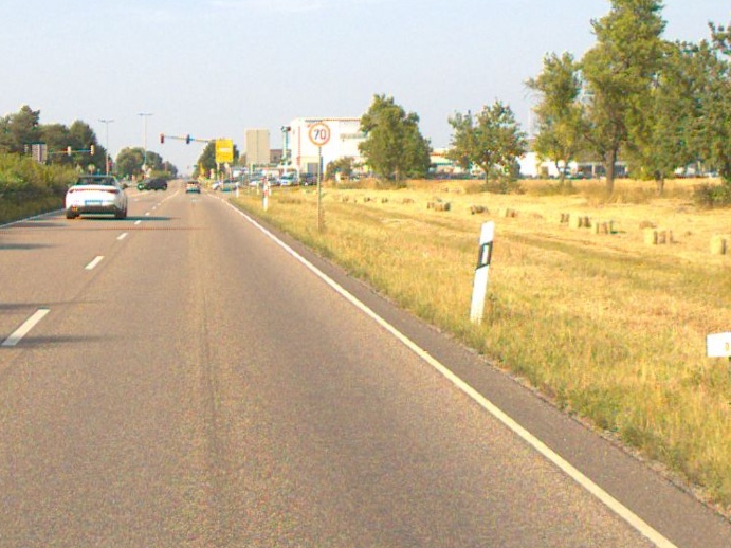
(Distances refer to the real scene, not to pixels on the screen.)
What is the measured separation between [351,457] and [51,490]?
183cm

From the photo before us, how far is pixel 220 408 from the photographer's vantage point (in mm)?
11048

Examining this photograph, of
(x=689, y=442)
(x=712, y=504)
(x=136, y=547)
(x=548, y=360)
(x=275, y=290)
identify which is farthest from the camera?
(x=275, y=290)

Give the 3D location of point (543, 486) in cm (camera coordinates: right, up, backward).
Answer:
(87, -100, -867)

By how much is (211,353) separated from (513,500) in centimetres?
655

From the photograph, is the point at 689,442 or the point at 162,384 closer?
the point at 689,442

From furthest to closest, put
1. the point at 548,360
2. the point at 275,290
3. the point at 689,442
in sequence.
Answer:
the point at 275,290
the point at 548,360
the point at 689,442

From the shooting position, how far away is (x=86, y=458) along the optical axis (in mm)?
9141

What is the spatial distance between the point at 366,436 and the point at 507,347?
201 inches

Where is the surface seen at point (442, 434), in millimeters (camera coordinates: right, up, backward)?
(451, -904, -10279)

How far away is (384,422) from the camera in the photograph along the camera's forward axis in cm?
1073

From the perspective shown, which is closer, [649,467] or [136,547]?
[136,547]

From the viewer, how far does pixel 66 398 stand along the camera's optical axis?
455 inches

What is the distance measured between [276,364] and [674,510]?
6073 millimetres

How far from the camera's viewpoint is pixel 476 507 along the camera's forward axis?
8.02 m

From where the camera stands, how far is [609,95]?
78.7 metres

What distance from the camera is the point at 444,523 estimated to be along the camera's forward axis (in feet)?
25.2

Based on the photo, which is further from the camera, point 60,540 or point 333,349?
point 333,349

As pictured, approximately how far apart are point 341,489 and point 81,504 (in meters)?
1.29

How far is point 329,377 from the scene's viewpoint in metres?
12.9

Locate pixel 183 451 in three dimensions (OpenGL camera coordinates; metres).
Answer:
(-1.00, -0.92, -9.38)

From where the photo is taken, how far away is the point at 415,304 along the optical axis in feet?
66.1

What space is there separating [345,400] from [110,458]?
2.83m
